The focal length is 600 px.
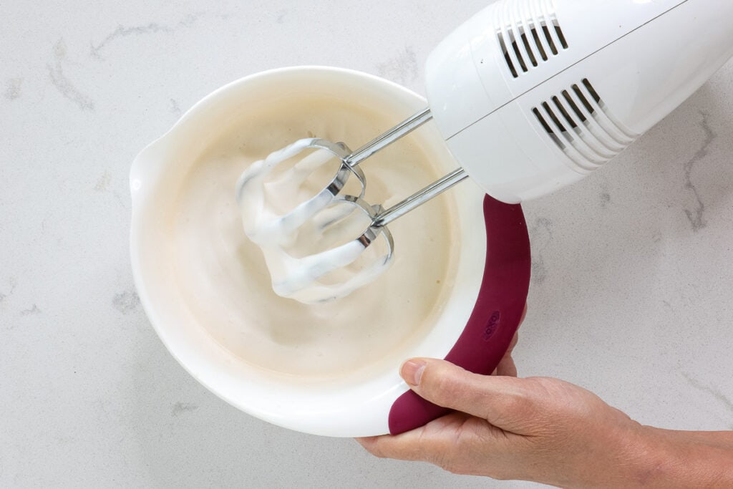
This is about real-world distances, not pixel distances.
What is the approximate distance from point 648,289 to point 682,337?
0.23 feet

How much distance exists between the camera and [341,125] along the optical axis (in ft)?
2.23

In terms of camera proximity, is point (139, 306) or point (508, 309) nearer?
point (508, 309)

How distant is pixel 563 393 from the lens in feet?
1.81

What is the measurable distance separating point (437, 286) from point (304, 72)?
270 millimetres

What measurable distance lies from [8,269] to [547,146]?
62 centimetres

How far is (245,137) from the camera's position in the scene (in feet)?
2.22

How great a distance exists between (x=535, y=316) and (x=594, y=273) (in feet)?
0.29

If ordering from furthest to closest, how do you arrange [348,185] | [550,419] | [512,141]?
[348,185]
[550,419]
[512,141]

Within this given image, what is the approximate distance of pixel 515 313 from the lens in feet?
1.88

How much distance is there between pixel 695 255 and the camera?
0.72 metres

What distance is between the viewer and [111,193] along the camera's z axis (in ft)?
2.28

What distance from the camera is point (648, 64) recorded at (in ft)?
1.31

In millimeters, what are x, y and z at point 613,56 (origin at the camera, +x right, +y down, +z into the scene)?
(163, -124, 399)

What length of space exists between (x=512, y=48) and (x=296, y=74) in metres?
0.25

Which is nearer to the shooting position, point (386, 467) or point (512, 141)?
point (512, 141)

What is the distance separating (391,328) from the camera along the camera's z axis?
2.23ft

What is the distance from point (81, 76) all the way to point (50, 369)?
34 cm

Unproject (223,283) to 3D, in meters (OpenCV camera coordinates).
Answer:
(-0.16, 0.04, 0.67)

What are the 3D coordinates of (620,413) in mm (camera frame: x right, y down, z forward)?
(243, 162, 580)

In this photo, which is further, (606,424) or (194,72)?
(194,72)

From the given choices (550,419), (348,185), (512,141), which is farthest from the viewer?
(348,185)

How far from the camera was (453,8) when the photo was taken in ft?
2.31
